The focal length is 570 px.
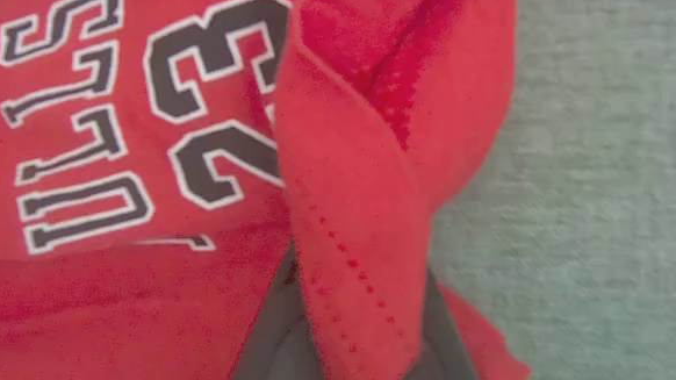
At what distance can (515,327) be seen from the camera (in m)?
0.11

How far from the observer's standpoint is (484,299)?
0.11 metres

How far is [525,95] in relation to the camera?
0.357ft

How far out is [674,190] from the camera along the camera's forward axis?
0.344 feet

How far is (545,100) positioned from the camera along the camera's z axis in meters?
0.11

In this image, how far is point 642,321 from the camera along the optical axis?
0.348ft

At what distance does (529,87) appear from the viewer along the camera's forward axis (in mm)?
109

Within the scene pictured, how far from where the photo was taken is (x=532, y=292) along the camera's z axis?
0.11 meters

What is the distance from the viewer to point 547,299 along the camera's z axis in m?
0.11
